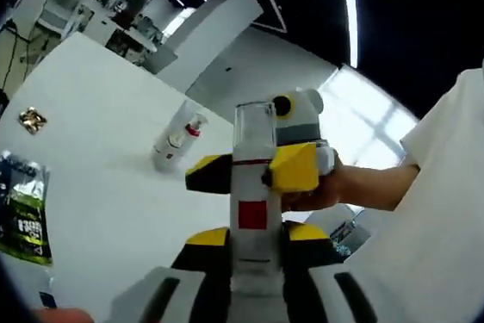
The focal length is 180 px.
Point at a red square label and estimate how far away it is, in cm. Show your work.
Position in the image: (252, 212)
Endpoints: (238, 215), (266, 215)
Size in pixels = 266 - 238 = 28 px
Actual size ≈ 1.5 cm
Distance = focal length * actual size / size in pixels = 180 * 1.5 / 28 = 9.6 cm
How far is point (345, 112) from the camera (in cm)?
252.5
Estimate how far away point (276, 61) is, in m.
3.15
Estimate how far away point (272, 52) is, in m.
3.24
